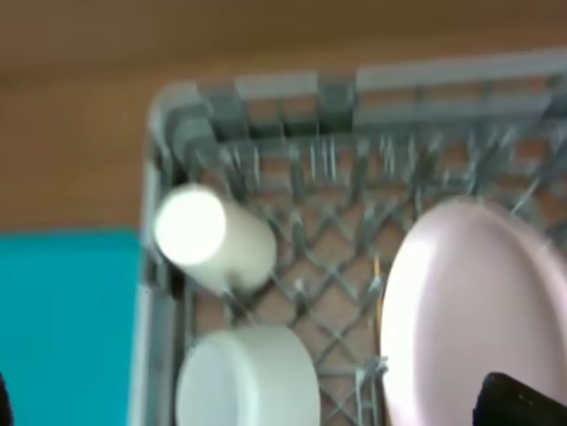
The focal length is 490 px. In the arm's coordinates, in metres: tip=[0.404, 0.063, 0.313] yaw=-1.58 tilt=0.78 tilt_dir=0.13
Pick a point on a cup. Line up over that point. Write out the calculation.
Cup: at (207, 237)
Spot straight below the gripper: (289, 399)
Gap right in the picture: about -0.054 m
Gap up in the picture: about 0.105 m
Picture right, in the arm's axes = (cos(yaw), sin(yaw)) = (cos(-1.58), sin(-1.58)) = (-0.009, -1.000)
Picture up, in the arm's axes = (-sin(yaw), cos(yaw)) = (1.000, -0.009)
Move = gap right * picture right + gap up * picture up = -0.054 * (-0.009, -1.000) + 0.105 * (1.000, -0.009) = (0.105, 0.053) m
Target = tip + move = (0.404, 0.063) + (0.105, 0.053) = (0.509, 0.116) m
Distance to move = sqrt(0.105^2 + 0.053^2) = 0.118 m
Lined up to begin with (within 0.02 m)? 0.118 >= 0.02, so no
